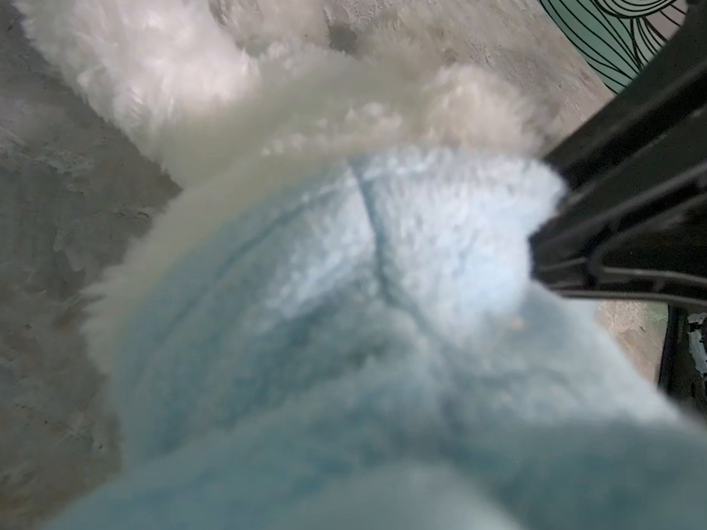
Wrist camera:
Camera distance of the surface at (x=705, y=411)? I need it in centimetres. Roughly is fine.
About 32 cm
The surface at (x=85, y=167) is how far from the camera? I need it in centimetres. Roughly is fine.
About 19 cm
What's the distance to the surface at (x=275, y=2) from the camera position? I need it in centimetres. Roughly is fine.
About 20 cm
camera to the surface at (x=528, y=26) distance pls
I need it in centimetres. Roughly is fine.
About 43 cm
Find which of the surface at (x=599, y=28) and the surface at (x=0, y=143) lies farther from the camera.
The surface at (x=599, y=28)
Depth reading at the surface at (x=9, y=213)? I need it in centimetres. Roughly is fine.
About 17 cm
